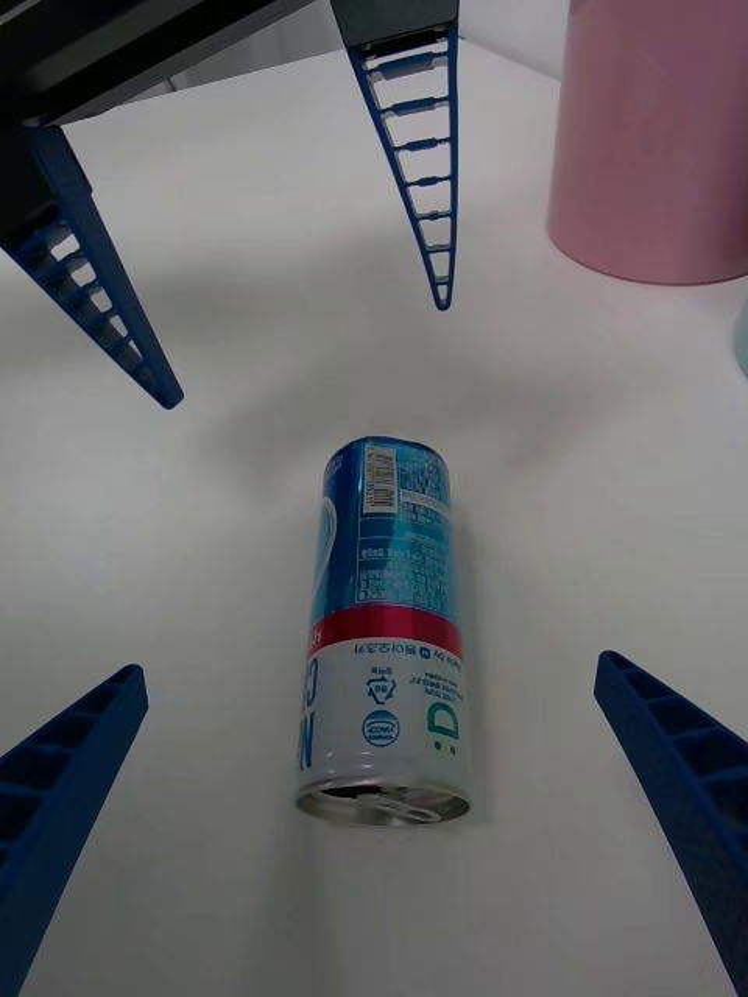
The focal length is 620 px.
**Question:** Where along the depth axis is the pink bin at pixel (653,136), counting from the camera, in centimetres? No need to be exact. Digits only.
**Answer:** 32

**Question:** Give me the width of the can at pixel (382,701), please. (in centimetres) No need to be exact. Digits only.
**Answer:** 5

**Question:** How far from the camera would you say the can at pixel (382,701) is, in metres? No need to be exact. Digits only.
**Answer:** 0.17

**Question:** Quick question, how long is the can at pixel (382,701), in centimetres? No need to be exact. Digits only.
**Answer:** 13

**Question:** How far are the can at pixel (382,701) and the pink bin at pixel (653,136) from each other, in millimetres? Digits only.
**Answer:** 323

